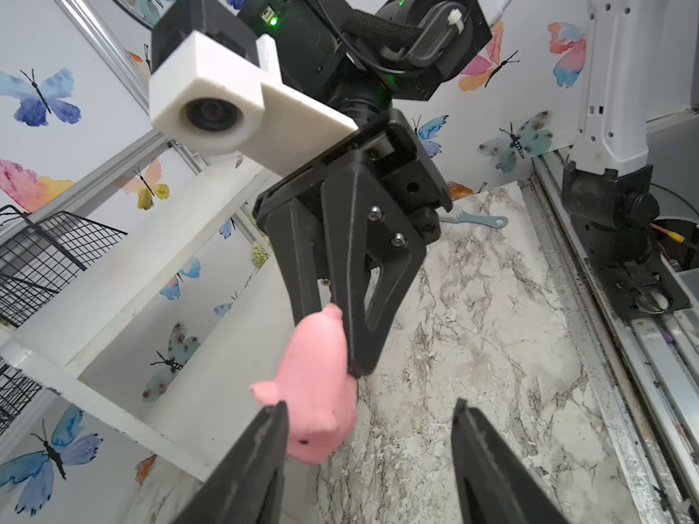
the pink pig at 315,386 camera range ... 0.114 m
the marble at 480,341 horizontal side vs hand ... Right
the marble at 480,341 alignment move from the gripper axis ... 0.164 m to the right and 0.269 m down
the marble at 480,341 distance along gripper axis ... 0.302 m
